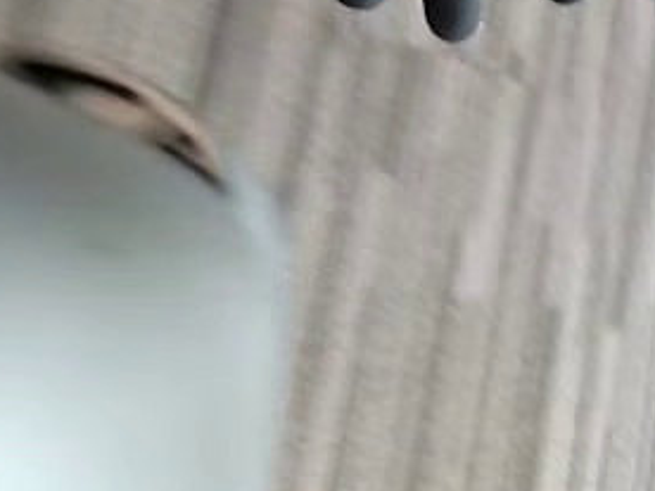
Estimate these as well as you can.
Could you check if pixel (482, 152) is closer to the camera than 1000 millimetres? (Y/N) Y
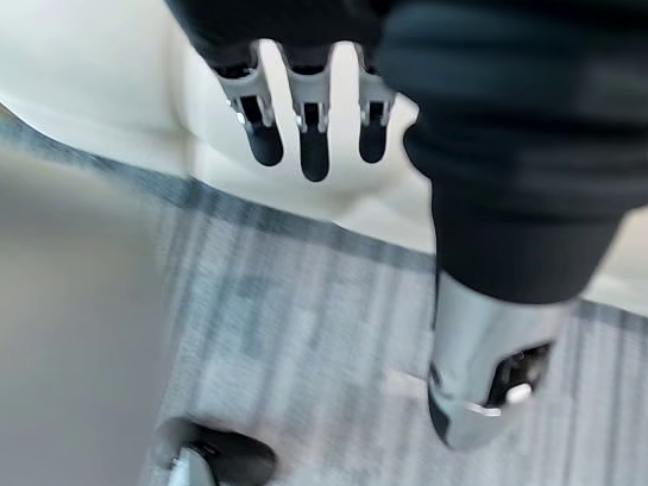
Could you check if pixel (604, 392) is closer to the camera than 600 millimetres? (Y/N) N
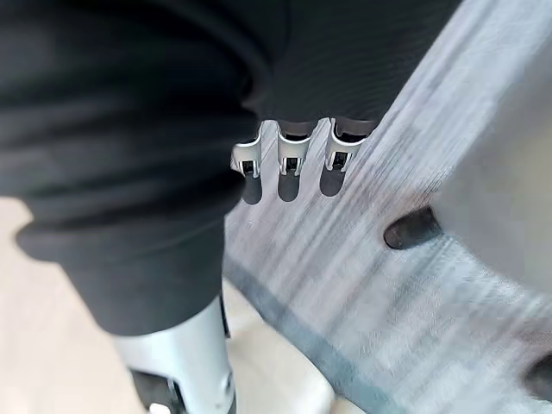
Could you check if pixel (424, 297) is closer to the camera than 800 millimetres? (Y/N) Y
